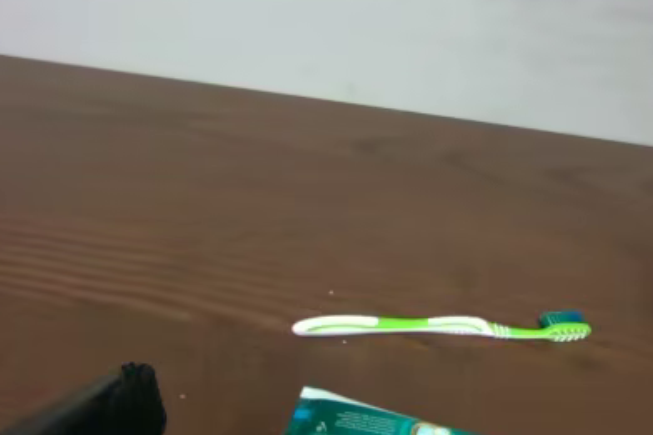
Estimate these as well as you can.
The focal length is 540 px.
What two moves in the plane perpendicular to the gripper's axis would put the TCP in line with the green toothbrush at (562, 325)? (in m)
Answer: Move 0.101 metres to the right and 0.157 metres down.
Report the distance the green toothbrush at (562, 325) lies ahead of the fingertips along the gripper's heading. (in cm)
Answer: 20.7 centimetres or so.
